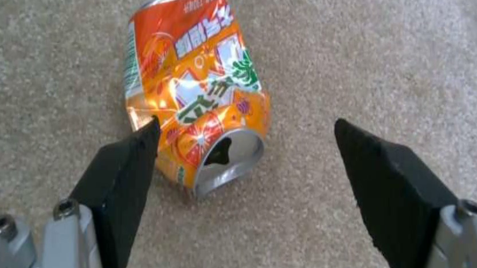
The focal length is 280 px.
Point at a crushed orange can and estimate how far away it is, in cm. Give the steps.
Position in the image: (196, 86)
Edges: (128, 113), (252, 61)
Apparent span = sqrt((252 - 128)^2 + (113 - 61)^2) = 134 px
Actual span ≈ 8.5 cm
Depth = focal length * actual span / apparent span = 280 * 8.5 / 134 = 17.8 cm
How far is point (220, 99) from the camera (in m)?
0.171
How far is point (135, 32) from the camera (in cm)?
17.1
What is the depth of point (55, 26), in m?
0.205
